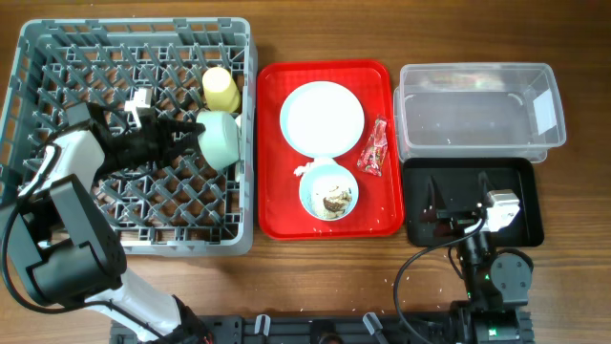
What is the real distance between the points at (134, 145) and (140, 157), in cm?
2.2
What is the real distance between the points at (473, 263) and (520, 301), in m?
0.103
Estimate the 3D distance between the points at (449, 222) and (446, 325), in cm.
18.2
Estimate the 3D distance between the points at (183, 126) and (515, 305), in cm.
59.6
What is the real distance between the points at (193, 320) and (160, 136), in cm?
31.5
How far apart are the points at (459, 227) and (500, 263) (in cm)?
9.2
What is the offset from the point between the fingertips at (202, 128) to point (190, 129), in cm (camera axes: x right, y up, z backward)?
-2.1, -0.2, 0.5
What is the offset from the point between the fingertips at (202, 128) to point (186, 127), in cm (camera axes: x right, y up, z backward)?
-2.6, 0.0, 1.6
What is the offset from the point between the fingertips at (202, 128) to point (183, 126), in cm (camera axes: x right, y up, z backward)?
-3.0, 0.2, 1.9
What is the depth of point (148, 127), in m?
0.730
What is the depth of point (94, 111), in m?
0.745
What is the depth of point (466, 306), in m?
0.653
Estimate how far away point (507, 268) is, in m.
0.593
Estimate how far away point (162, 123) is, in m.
0.761
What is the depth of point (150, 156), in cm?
74.9
